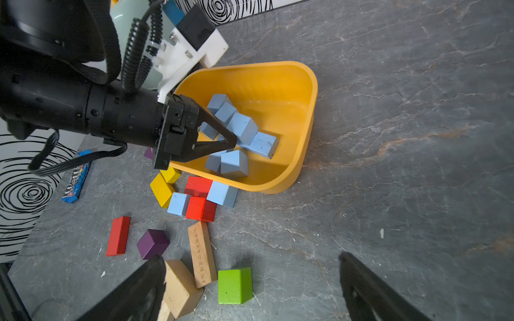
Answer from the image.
Q: What's the minimum gripper opening that fits around the green block near 234,280? Answer in inches. Format: JSON
A: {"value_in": 1.5}
Q: Which object has the greater depth, the green block near 234,280 or the red block near 118,236? Format: JSON
A: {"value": "red block"}
